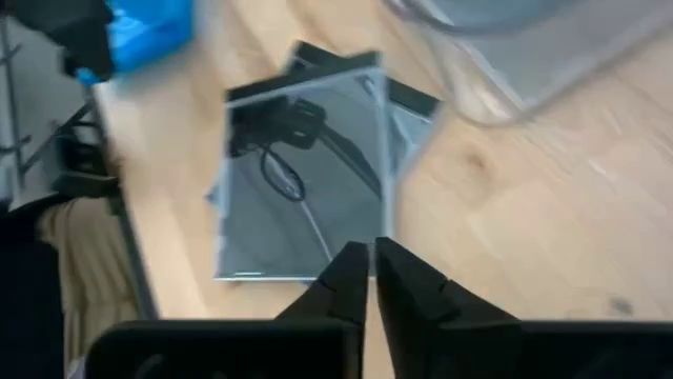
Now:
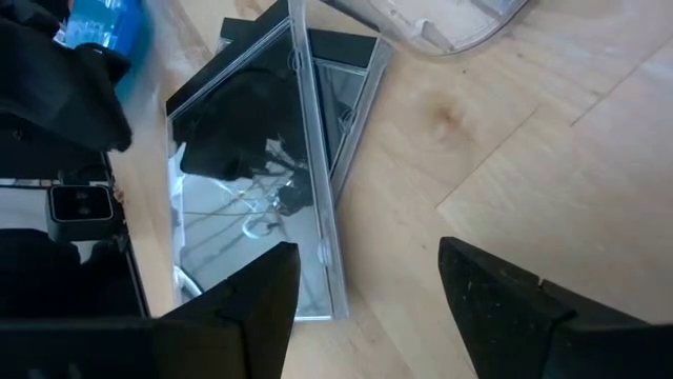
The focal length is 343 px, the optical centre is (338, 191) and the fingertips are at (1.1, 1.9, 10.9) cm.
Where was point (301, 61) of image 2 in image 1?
[380, 100]
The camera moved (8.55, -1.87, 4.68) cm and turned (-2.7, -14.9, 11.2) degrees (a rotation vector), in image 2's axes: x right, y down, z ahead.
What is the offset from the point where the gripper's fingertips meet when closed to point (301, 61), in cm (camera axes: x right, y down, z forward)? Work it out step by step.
Same point in image 1: (380, 100)
Lens distortion: small
Corrected for the turn = (380, 100) rotated by (2.7, 14.9, -11.2) degrees = (454, 60)
Disparity in x = 454 − 301 = 153 px
Pixels from centre = 454 − 338 = 116 px
Depth = (focal length × move right − pixels from centre × move ahead) / disparity = (343 × 8.55 − 116 × 4.68) / 153 = (2932.65 − 542.88) / 153 = 2389.77 / 153 = 15.6 cm
Right of the camera = (x − centre x) × depth / focal length = (301 − 338) × 15.6 / 343 = -1.7 cm
Down from the camera = (y − centre y) × depth / focal length = (61 − 191) × 15.6 / 343 = -5.9 cm
From the fingertips = (right, down, depth) − fingertips = (-1.7, -5.9, 15.6) − (1.1, 1.9, 10.9) = (-2.8, -7.8, 4.7) cm
Would closing now pinch that exact spot? no
